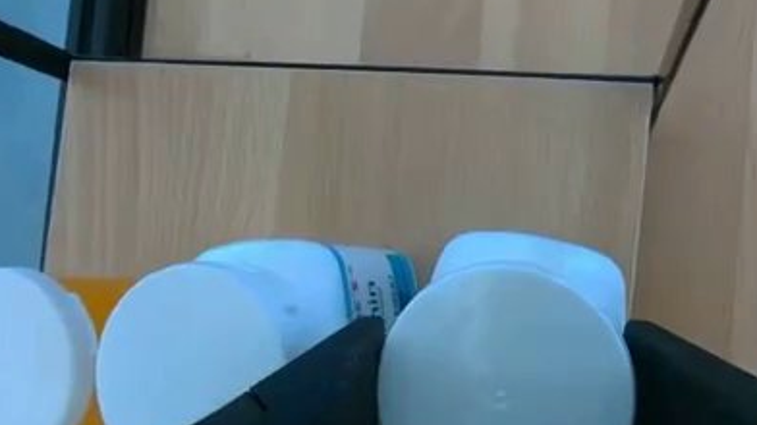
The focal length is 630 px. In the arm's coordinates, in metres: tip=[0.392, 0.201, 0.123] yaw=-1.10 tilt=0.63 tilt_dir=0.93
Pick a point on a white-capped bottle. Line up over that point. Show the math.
White-capped bottle: at (506, 377)
Going straight down, the gripper lands at: (507, 348)
Error right in the picture ~ 0.003 m
Error up in the picture ~ -0.005 m
Picture right, in the arm's axes = (cos(yaw), sin(yaw)) = (cos(-1.10), sin(-1.10)) = (0.454, -0.891)
Picture up, in the arm's axes = (-sin(yaw), cos(yaw)) = (0.891, 0.454)
Move = error right * picture right + error up * picture up = 0.003 * (0.454, -0.891) + (-0.005) * (0.891, 0.454) = (-0.003, -0.005) m
New position = tip + move = (0.392, 0.201) + (-0.003, -0.005) = (0.389, 0.196) m
Distance to move = sqrt((-0.003)**2 + (-0.005)**2) = 0.006 m
Lined up before moving (within 0.02 m)? 0.006 < 0.02, so yes
